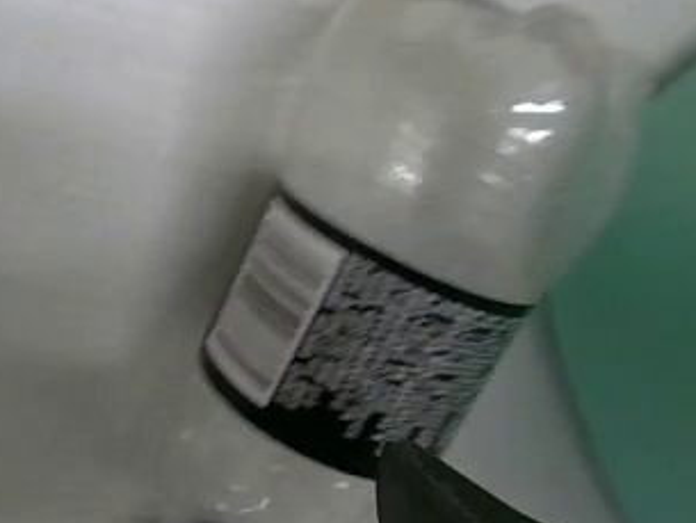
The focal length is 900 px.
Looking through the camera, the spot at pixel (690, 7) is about 234 millimetres away.
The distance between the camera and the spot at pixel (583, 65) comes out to 160 millimetres.
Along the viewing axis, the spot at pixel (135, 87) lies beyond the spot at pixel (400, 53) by 26 millimetres.
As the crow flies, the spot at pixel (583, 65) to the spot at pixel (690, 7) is 89 millimetres.
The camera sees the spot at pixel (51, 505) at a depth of 199 millimetres.
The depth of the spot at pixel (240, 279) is 176 millimetres.
